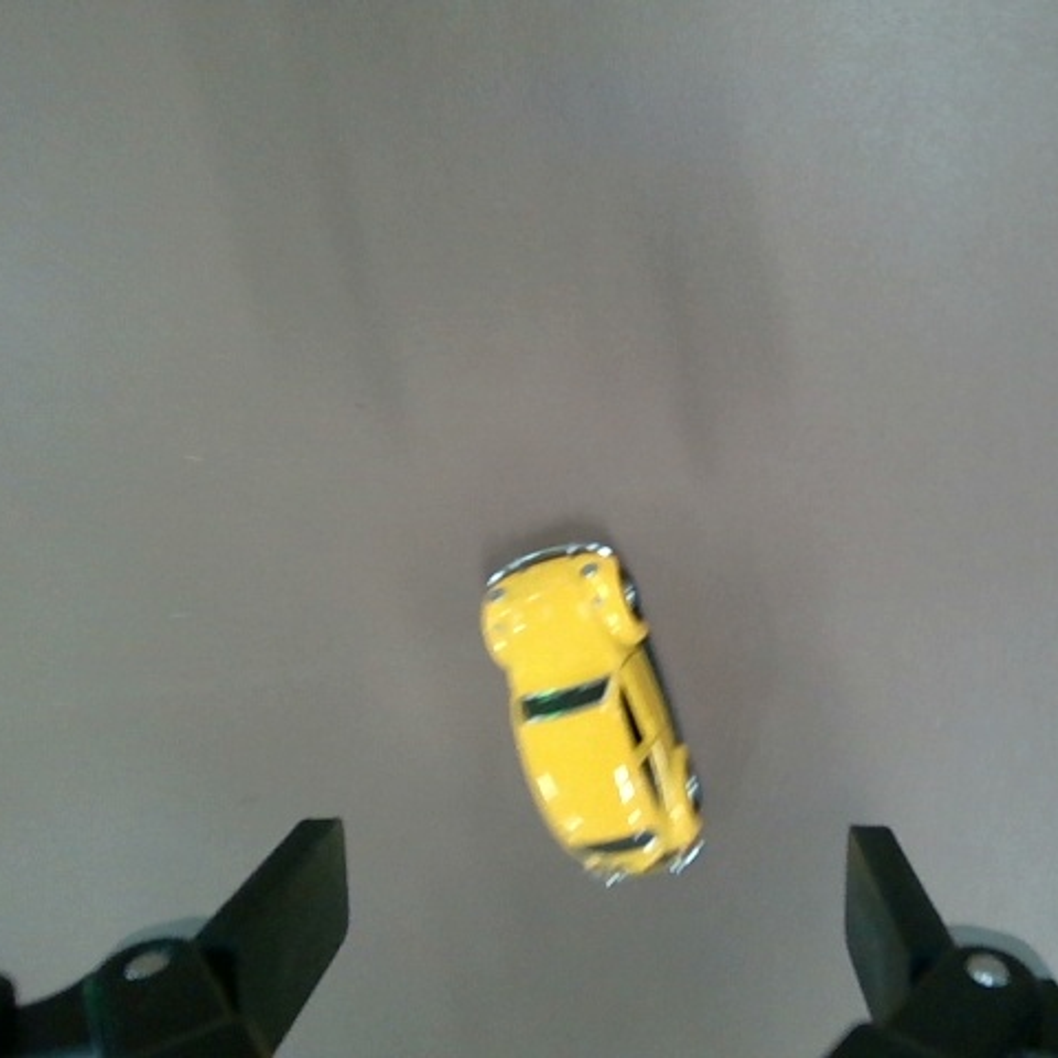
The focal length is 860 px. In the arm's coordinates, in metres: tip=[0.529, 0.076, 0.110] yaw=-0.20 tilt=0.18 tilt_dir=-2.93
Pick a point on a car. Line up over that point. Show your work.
Car: pixel (589, 713)
Spot straight below the gripper: (680, 651)
Gap right in the picture ≈ -0.023 m
Gap up in the picture ≈ -0.009 m
Picture right, in the arm's axes = (cos(yaw), sin(yaw)) = (cos(-0.20), sin(-0.20)) = (0.980, -0.199)
Picture up, in the arm's axes = (-sin(yaw), cos(yaw)) = (0.199, 0.980)
Move = gap right · picture right + gap up · picture up = -0.023 · (0.980, -0.199) + (-0.009) · (0.199, 0.980) = (-0.024, -0.004) m
New position = tip + move = (0.529, 0.076) + (-0.024, -0.004) = (0.505, 0.072) m
Length of the move = √((-0.024)² + (-0.004)²) = 0.024 m
Lined up before moving (within 0.02 m)? 0.024 ≥ 0.02, so no
